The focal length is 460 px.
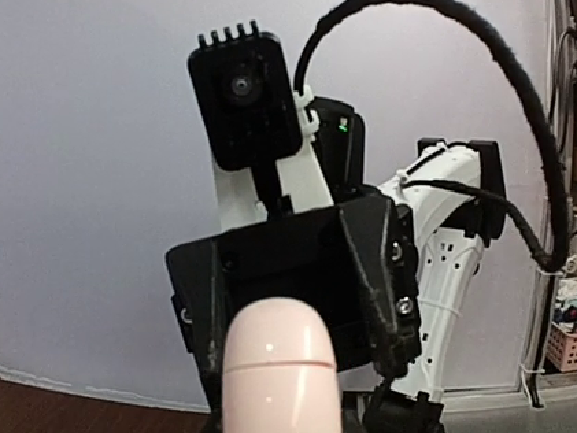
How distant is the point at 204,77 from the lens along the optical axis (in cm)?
15.7

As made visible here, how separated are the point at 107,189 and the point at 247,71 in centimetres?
59.5

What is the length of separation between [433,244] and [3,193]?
2.314ft

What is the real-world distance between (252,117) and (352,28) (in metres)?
0.509

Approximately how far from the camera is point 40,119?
0.681 metres

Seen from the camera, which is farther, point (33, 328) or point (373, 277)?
point (33, 328)

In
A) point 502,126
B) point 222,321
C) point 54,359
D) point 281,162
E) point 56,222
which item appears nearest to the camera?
point 222,321

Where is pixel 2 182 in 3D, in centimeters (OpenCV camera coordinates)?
(-50.8, -5.4, 70.9)

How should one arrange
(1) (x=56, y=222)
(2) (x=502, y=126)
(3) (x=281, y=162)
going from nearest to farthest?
1. (3) (x=281, y=162)
2. (2) (x=502, y=126)
3. (1) (x=56, y=222)

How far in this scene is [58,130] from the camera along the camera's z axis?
0.680 m

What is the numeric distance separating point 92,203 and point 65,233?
79 millimetres

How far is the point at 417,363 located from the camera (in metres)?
0.460

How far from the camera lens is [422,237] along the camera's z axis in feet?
1.218

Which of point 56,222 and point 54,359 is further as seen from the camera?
point 54,359

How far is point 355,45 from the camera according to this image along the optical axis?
61.4 centimetres

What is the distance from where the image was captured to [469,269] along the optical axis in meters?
0.476

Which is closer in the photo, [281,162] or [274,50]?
[274,50]

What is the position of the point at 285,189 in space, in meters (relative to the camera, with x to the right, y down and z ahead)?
(-0.001, -0.011, 0.198)

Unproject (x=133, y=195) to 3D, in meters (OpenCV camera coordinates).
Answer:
(-0.240, -0.032, 0.686)

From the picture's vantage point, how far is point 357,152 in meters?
0.295

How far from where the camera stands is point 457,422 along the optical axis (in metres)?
0.622

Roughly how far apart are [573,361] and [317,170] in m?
0.767

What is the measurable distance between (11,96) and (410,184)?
677 mm
